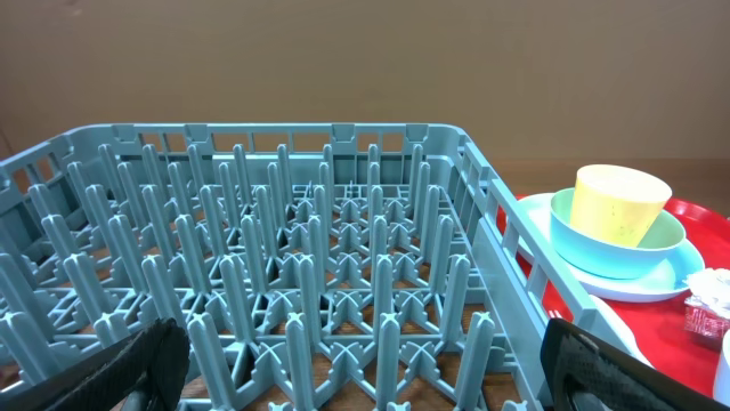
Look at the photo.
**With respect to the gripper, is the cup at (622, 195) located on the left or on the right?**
I'm going with right.

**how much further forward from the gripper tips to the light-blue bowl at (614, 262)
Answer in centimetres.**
21.6 centimetres or so.

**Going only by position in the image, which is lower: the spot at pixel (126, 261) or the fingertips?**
In the image, the fingertips appear lower than the spot at pixel (126, 261).

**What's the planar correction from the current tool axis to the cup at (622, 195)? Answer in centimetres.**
The alignment correction needed for the cup at (622, 195) in the end effector's frame is 23.3 centimetres to the right and 6.6 centimetres down.

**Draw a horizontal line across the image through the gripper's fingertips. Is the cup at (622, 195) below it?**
No.

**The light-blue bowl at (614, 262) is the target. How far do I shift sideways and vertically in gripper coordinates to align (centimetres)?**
You'd move 23.4 centimetres to the right and 12.6 centimetres down.

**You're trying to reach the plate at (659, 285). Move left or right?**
I'd say right.

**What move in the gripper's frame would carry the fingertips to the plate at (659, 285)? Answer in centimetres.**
In the end effector's own frame, reaching the plate at (659, 285) takes a move of 27.7 centimetres to the right, 14.7 centimetres down and 20.6 centimetres forward.

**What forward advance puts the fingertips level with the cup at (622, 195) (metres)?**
Approx. 0.233 metres.

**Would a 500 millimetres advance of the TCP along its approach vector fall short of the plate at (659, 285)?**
No.

